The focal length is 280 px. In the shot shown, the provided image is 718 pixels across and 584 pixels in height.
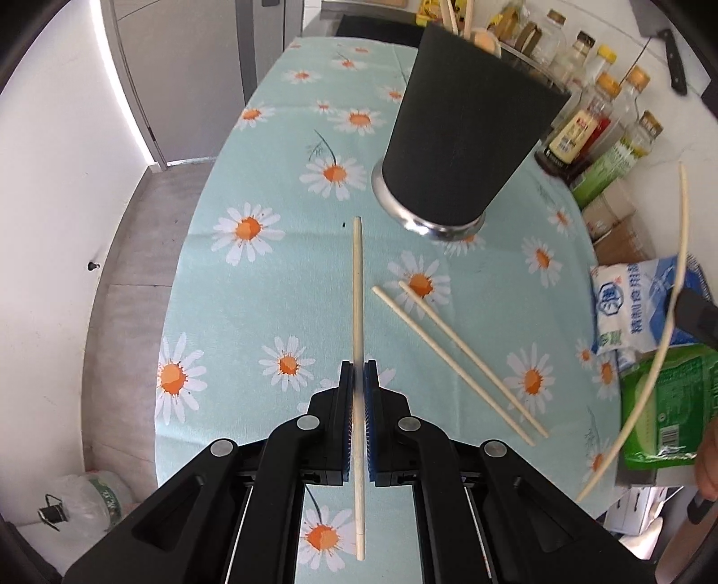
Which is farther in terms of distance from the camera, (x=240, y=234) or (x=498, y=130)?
(x=240, y=234)

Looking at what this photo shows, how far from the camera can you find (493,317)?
0.706 ft

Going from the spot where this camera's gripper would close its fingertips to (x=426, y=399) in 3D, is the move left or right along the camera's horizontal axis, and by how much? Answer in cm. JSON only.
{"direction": "right", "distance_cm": 4.7}

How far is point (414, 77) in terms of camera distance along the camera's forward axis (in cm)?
13.9

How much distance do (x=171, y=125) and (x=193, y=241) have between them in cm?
144.6

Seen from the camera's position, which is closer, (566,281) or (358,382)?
(358,382)

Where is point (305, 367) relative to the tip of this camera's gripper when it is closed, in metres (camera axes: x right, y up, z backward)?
(-0.037, -0.010, -0.051)

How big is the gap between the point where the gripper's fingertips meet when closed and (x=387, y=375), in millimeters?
62

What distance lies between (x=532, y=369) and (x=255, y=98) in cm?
45.1

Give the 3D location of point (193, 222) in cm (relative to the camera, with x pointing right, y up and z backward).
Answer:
(-14.8, 6.9, -20.6)

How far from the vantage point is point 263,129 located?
25.8cm

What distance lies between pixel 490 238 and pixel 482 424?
0.170 m

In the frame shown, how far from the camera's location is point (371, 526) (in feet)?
0.481

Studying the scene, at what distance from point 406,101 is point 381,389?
18.7 cm

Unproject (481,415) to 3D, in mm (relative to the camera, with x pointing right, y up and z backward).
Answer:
(92, -88, -185)

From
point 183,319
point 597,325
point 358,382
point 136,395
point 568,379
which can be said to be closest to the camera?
point 358,382

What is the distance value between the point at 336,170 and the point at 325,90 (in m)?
0.178

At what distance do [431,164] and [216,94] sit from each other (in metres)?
1.328

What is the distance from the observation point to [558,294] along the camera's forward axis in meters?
0.236

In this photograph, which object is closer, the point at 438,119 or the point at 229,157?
the point at 438,119

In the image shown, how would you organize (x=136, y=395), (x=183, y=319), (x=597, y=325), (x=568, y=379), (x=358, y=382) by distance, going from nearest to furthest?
(x=358, y=382)
(x=183, y=319)
(x=568, y=379)
(x=597, y=325)
(x=136, y=395)

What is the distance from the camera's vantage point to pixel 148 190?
1.189 metres

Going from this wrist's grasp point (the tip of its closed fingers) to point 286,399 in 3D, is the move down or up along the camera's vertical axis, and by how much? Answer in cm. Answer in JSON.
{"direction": "down", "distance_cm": 3.1}

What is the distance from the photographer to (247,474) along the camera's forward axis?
0.204 feet

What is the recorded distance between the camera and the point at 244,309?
188 millimetres

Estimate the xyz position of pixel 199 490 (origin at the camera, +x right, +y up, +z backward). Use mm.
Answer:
(-43, -50, -51)

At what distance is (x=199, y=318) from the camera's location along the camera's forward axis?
0.592ft
